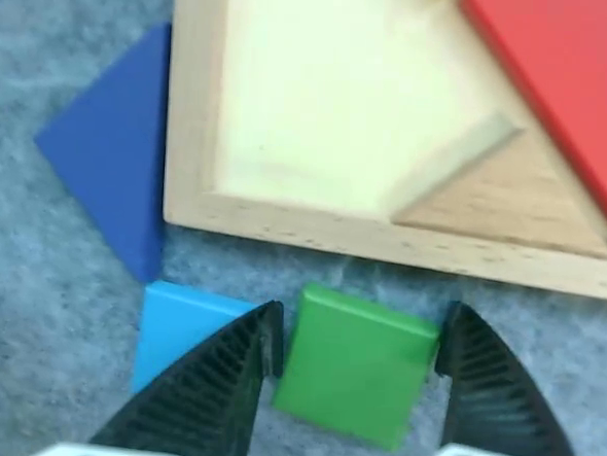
Input: Depth order question: does the green square at (354,377) come after the carpet at (33,322) going away from the camera?
[a] No
[b] Yes
Output: a
Input: What distance is the tray at (192,136) from the camera at?
[a] 0.051 m
[b] 0.111 m
Output: b
Input: Give the depth of pixel (398,310) relative to the camera.
[a] 0.242 m
[b] 0.119 m
Output: b
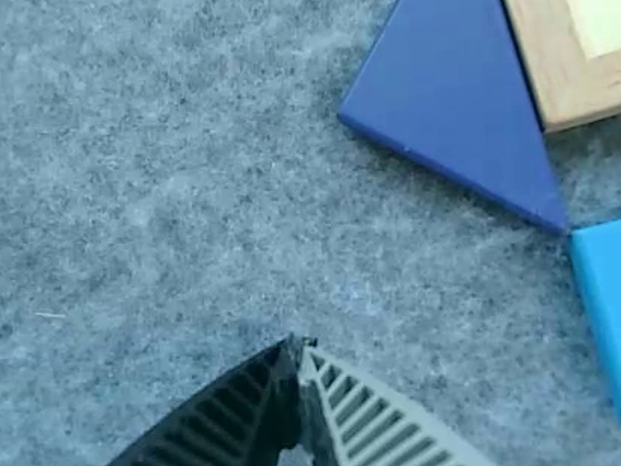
Input: Depth order question: does pixel (74,121) come after pixel (441,365) going away from the camera?
[a] No
[b] Yes
Output: b
Input: What distance is the dark blue triangle at (458,91) from the camera at?
[a] 0.060 m
[b] 0.122 m
[c] 0.174 m
[d] 0.085 m
Output: b
Input: Give the depth of pixel (390,27) relative to the camera.
[a] 0.125 m
[b] 0.032 m
[c] 0.063 m
[d] 0.247 m
Output: a
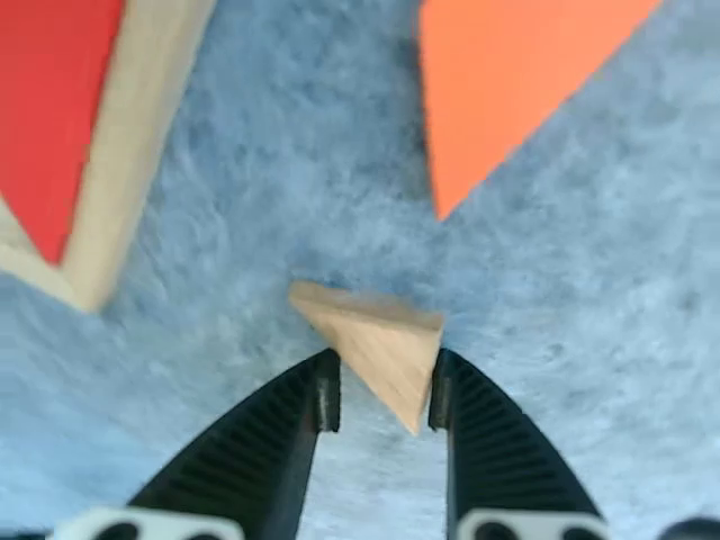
Input: Depth order question: does the small wooden triangle at (376,343) come after the red triangle at (52,102) going away from the camera?
[a] Yes
[b] No
Output: a
Input: What distance is pixel (304,155) from the camera at?
[a] 0.141 m
[b] 0.098 m
[c] 0.069 m
[d] 0.202 m
Output: b
Input: Give the depth of the tray at (128,170) relative to the camera.
[a] 0.051 m
[b] 0.027 m
[c] 0.096 m
Output: c
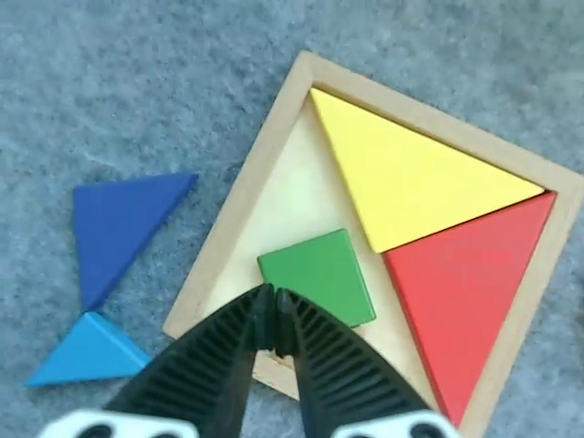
Input: Depth order question: does pixel (181,366) come after the red triangle at (466,283) going away from the camera?
[a] No
[b] Yes
Output: a
Input: What distance is the green square at (318,274) from the camera at?
[a] 0.095 m
[b] 0.153 m
Output: b
Input: Give the depth of the yellow triangle at (411,178) relative to the camera.
[a] 0.157 m
[b] 0.074 m
[c] 0.334 m
[d] 0.707 m
Output: a
